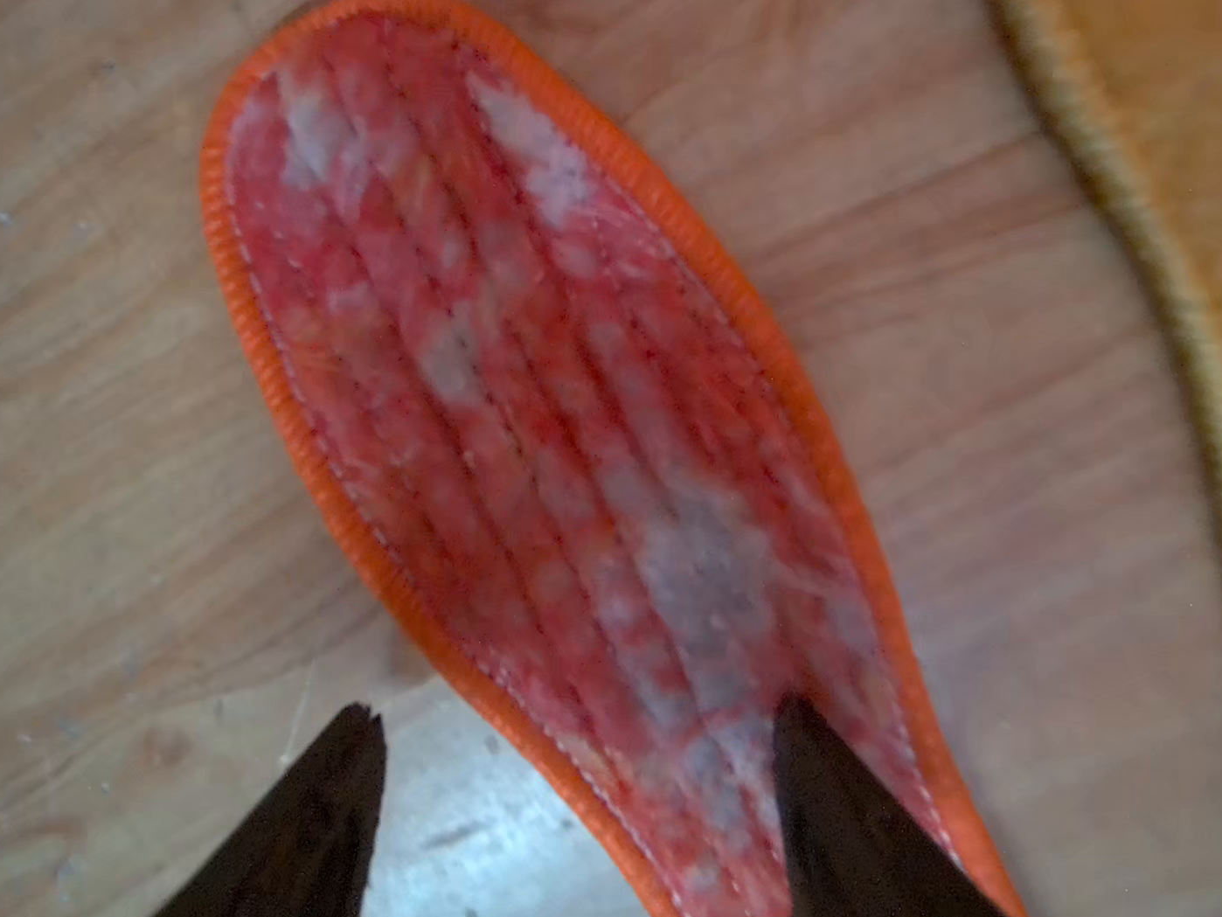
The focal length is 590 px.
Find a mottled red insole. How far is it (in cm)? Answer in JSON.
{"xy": [565, 454], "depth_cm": 9.3}
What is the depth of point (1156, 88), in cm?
7.8
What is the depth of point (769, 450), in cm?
9.0
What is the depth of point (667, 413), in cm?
9.1
